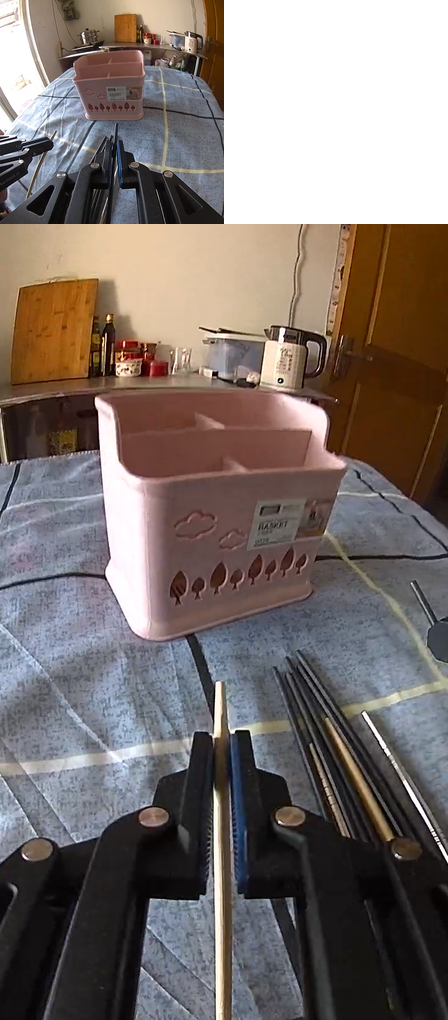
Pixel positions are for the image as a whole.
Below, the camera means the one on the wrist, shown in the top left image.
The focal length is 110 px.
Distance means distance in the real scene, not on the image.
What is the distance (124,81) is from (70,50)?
1.655 meters

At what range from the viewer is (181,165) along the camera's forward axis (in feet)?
0.495

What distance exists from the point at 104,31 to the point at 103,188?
1.752 meters

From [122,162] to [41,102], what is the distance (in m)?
0.429

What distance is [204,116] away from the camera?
0.220 m

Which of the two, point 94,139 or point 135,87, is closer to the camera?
point 135,87

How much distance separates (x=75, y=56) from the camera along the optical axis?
1.312 metres

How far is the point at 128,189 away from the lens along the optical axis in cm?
14.0

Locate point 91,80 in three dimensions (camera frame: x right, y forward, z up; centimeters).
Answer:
(-4.0, 19.9, 6.0)

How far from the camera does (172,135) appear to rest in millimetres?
199

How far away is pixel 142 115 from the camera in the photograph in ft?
0.844

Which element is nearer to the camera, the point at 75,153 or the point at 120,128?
the point at 75,153

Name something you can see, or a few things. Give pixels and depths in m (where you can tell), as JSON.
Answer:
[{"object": "wooden chopstick", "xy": [37, 167]}, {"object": "black chopstick", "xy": [116, 132]}, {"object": "desk", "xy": [184, 130], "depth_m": 0.203}]

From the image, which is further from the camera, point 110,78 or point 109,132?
point 109,132

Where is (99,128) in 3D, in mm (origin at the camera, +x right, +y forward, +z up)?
(-27, 243, -38)

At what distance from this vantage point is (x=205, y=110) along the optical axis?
0.765 ft

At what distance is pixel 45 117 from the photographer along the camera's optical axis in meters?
0.298

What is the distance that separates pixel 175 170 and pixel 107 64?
0.815ft
